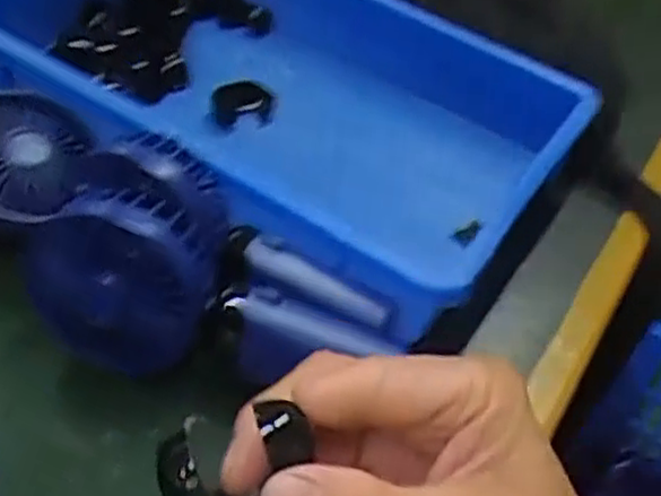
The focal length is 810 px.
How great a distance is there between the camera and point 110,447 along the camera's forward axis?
1.257 feet

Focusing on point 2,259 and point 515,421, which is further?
point 2,259

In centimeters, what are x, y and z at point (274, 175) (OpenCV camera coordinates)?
(-3.8, -4.9, 54.4)

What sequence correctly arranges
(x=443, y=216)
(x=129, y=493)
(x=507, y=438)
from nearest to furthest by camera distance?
(x=507, y=438), (x=129, y=493), (x=443, y=216)

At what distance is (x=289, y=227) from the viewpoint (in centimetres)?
41.1

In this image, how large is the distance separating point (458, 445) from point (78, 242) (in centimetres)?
20.8

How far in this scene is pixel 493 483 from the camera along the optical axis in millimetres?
234

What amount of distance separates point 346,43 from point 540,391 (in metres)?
0.294

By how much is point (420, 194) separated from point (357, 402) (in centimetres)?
31.6

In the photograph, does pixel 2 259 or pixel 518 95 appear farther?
pixel 518 95

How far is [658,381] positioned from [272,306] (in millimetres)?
739

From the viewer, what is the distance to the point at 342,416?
0.770 feet

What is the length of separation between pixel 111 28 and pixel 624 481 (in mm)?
753

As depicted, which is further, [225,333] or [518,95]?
[518,95]

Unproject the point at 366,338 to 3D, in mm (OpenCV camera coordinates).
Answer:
(17, 42, 385)

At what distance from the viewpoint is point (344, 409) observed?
234mm

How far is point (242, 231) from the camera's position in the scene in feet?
1.370

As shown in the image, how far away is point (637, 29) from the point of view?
46.69 inches

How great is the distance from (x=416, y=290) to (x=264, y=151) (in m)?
0.197

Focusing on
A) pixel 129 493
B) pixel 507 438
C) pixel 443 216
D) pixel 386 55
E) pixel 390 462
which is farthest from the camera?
pixel 386 55

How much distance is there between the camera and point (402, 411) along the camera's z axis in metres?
0.237

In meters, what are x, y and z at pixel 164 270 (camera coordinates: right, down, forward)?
(-0.076, 0.010, 0.367)

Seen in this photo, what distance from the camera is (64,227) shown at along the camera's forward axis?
368 mm
